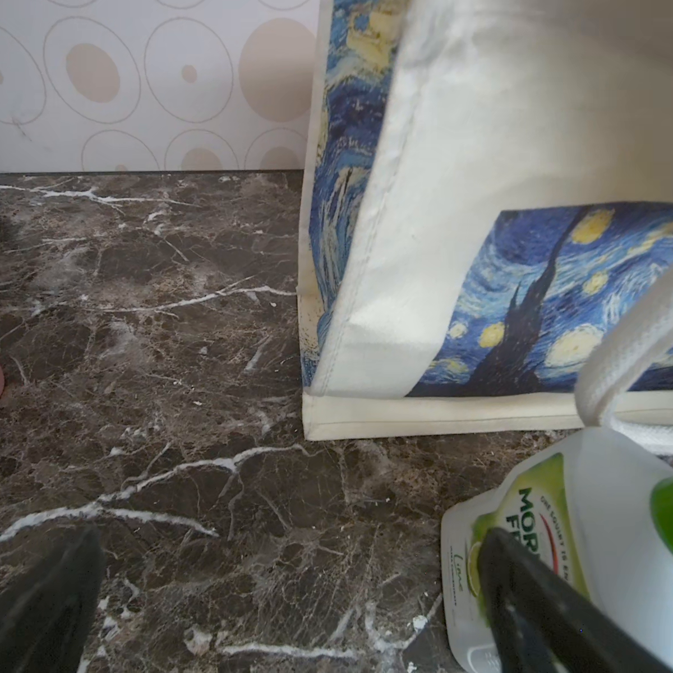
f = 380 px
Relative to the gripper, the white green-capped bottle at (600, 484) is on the right.
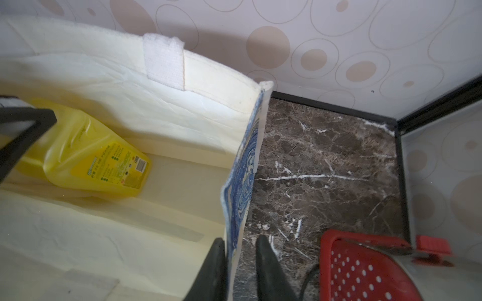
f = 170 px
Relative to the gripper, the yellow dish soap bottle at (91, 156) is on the left.
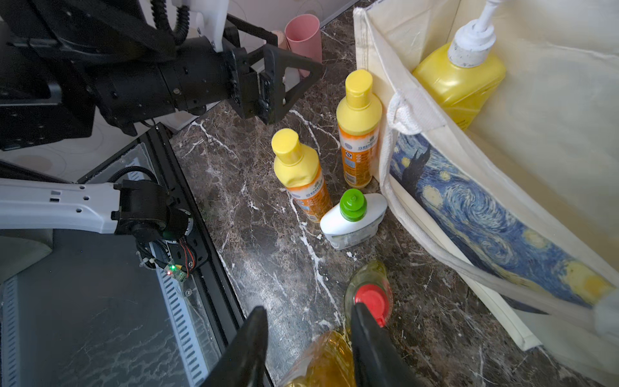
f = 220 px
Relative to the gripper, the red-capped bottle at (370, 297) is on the right.
